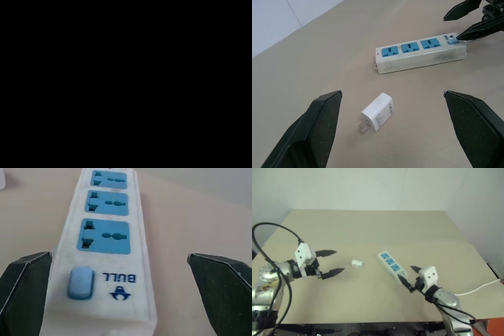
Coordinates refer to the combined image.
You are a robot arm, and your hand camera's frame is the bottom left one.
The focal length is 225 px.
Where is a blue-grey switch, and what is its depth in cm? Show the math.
Location: (81, 284)
Endpoints: (69, 282), (93, 284)
Size in the image = √((93 − 69)² + (284 − 282)²) = 24 px
True size ≈ 1.2 cm
Depth = focal length × true size ÷ size in the image = 225 × 1.2 ÷ 24 = 11.2 cm
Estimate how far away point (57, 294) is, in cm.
10.9
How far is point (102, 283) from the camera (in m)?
0.117
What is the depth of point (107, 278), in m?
0.120
